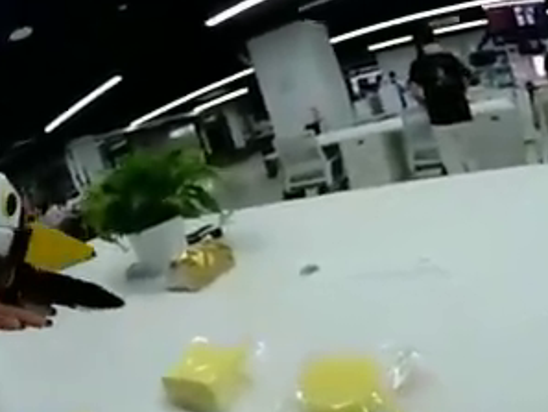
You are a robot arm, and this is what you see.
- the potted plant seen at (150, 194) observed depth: 91.0 centimeters.
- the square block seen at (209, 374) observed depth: 39.5 centimeters.
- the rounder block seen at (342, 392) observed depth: 31.6 centimeters.
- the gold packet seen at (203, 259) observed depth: 81.0 centimeters.
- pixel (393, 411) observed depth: 31.5 centimeters.
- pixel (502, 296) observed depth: 43.1 centimeters.
